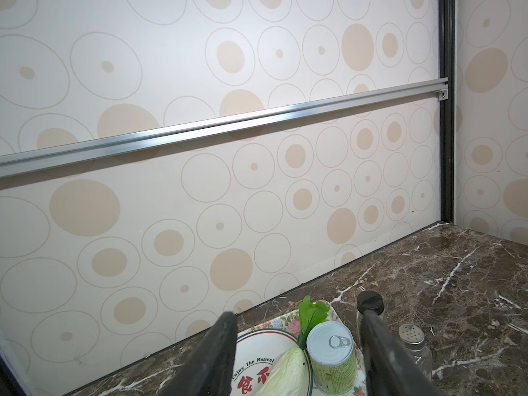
left or right from the gripper to the floral tray @ (287, 322) = Left
left or right from the gripper to the green can @ (329, 341) = Right
forward distance from fingertips along the approach axis to the floral tray @ (287, 322) = 254 mm
